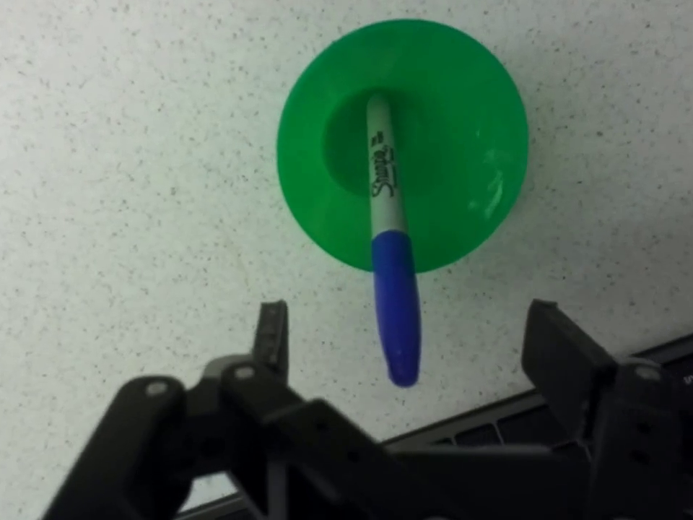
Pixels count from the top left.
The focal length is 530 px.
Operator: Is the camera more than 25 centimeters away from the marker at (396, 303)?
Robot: No.
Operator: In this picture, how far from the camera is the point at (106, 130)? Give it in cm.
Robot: About 23.3 centimeters from the camera.
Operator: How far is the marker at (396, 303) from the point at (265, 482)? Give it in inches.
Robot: My estimate is 2.6 inches.
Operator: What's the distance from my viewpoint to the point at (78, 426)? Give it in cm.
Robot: It's 27.0 centimeters away.
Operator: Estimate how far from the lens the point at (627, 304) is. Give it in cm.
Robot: 26.9 centimeters from the camera.
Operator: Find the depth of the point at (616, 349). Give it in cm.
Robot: The camera is 27.5 centimeters from the point at (616, 349).
